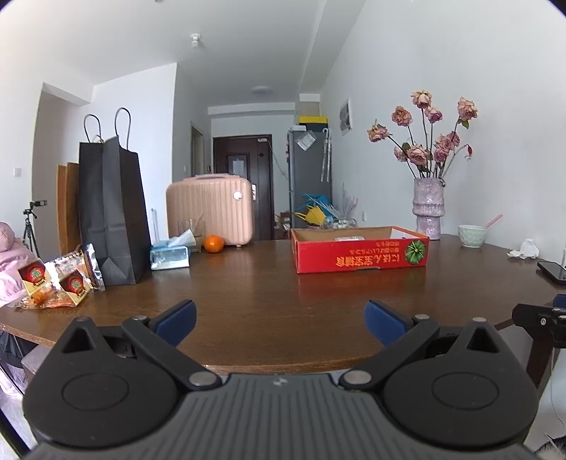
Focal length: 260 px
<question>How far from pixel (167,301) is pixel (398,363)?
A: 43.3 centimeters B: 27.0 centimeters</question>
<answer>A: 43.3 centimeters</answer>
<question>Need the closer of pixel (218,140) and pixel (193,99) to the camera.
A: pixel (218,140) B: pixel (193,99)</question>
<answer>B: pixel (193,99)</answer>
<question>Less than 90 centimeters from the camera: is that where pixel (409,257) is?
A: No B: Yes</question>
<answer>B: Yes</answer>
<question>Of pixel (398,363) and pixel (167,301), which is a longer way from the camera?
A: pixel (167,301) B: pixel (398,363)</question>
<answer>A: pixel (167,301)</answer>
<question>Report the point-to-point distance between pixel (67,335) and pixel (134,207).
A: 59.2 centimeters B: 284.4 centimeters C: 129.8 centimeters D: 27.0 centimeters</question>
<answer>A: 59.2 centimeters</answer>
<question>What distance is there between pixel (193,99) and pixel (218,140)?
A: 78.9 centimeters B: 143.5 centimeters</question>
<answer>B: 143.5 centimeters</answer>
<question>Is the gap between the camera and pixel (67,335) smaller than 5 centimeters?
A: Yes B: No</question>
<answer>B: No</answer>
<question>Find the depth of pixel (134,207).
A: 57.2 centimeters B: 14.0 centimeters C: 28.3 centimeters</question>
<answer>A: 57.2 centimeters</answer>
